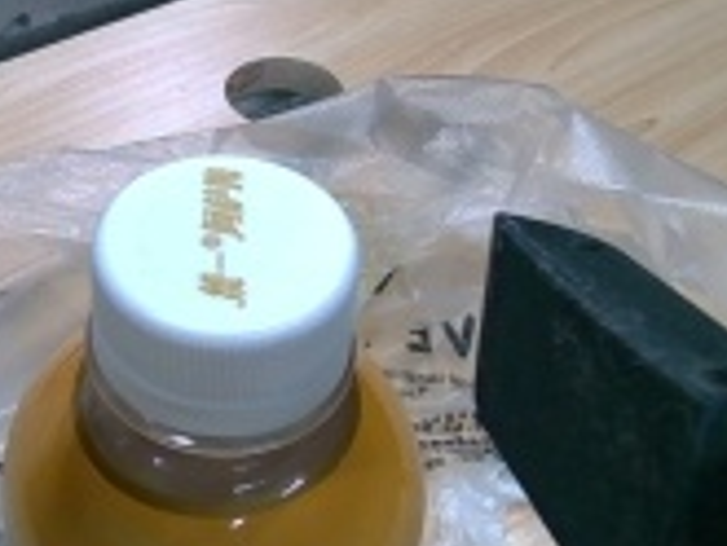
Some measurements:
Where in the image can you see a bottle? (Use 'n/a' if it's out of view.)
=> [218, 517]
